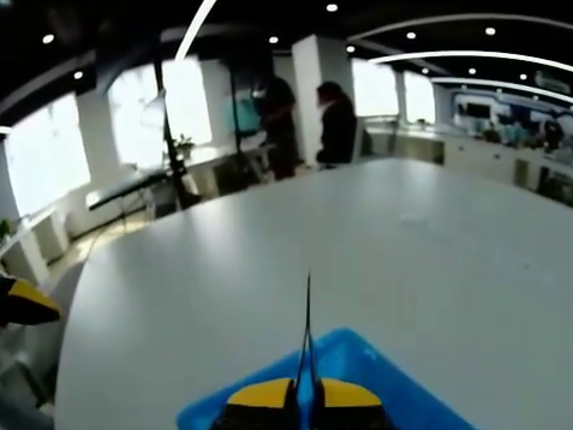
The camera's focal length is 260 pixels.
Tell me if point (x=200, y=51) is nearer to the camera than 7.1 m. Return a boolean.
True
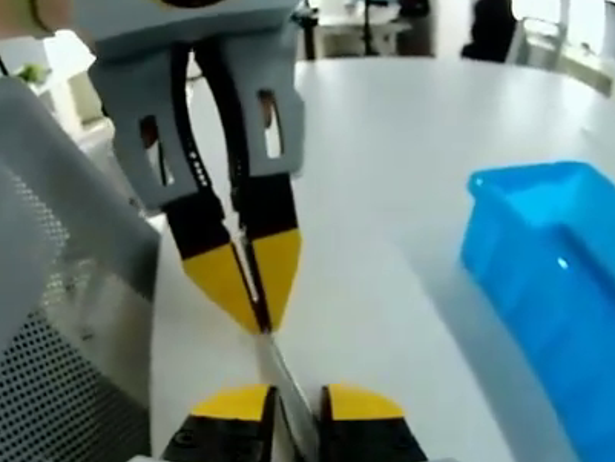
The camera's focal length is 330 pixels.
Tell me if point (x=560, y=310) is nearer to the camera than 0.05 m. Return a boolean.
False
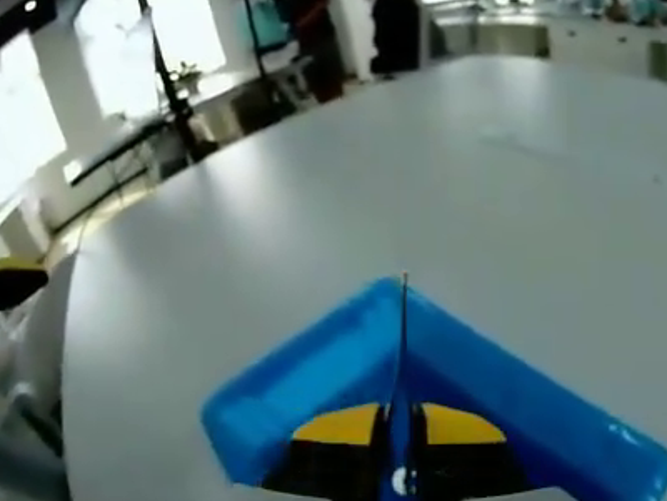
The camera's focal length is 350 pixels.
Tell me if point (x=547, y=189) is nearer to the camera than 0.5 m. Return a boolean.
True
